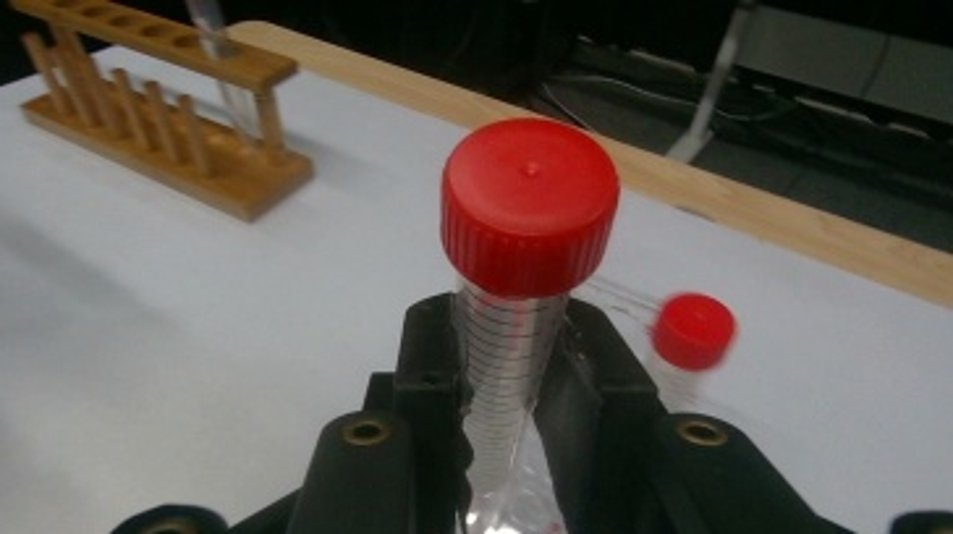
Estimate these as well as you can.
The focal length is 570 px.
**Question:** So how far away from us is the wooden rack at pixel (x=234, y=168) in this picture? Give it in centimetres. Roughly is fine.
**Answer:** 39 cm

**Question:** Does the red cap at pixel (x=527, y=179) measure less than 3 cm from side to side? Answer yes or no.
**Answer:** yes

